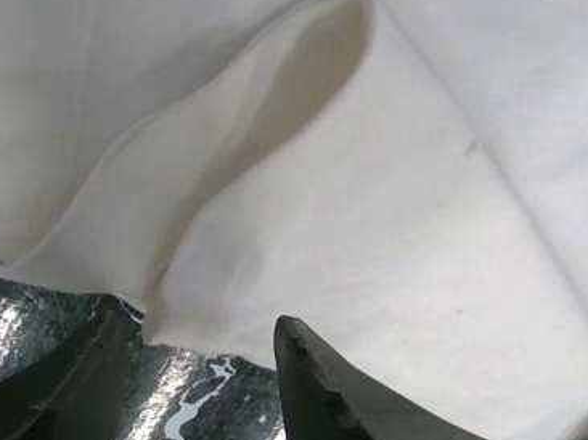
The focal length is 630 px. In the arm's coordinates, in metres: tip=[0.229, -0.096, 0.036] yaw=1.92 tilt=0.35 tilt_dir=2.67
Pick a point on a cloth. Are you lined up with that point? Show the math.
Cloth: pixel (389, 101)
Going straight down, the gripper lands at: (183, 287)
Offset right in the image ≈ 0.050 m
Offset up in the image ≈ 0.046 m
Image right, in the arm's axes = (cos(yaw), sin(yaw)) = (cos(1.92), sin(1.92)) = (-0.342, 0.940)
Image up, in the arm's axes = (-sin(yaw), cos(yaw)) = (-0.940, -0.342)
Move = offset right × image right + offset up × image up = 0.050 × (-0.342, 0.940) + 0.046 × (-0.940, -0.342) = (-0.060, 0.031) m
New position = tip + move = (0.229, -0.096) + (-0.060, 0.031) = (0.169, -0.065) m
Distance to move = √((-0.060)² + 0.031²) = 0.068 m
Lined up (within 0.02 m)? 0.068 ≥ 0.02, so no
